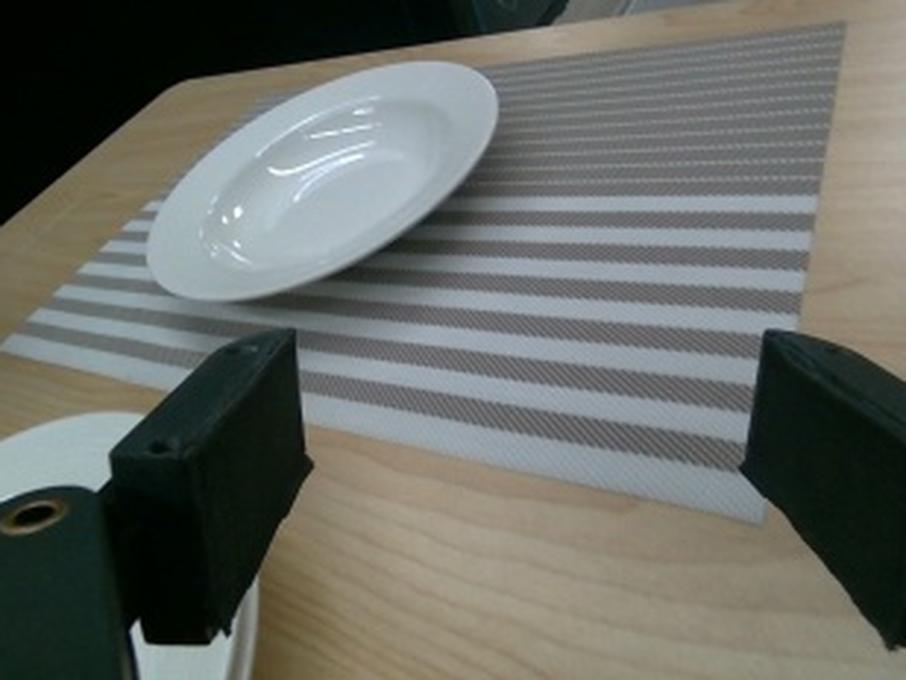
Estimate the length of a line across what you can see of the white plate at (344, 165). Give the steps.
Real span ≈ 20.5 cm
Opposite edges: (151, 266), (495, 94)
Span in the image = √((495 - 151)² + (266 - 94)²) = 385 px
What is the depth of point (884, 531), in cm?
6.9
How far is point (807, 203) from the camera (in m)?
0.262
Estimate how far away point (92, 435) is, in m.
0.235
